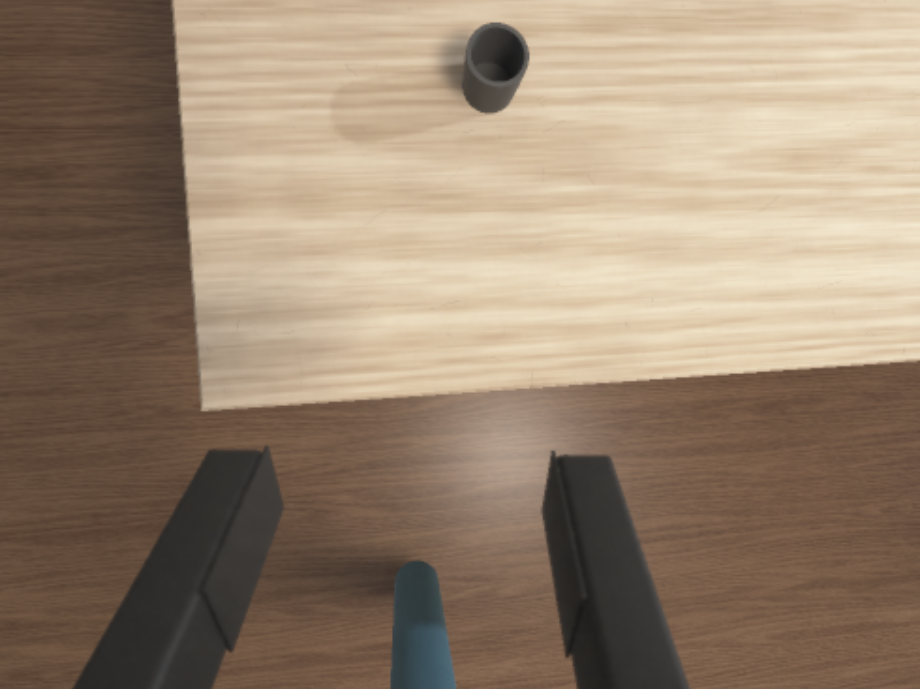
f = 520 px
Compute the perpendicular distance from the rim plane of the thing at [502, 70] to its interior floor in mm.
32
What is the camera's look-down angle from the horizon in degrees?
83
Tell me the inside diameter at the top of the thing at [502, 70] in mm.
32
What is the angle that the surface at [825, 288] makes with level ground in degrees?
0
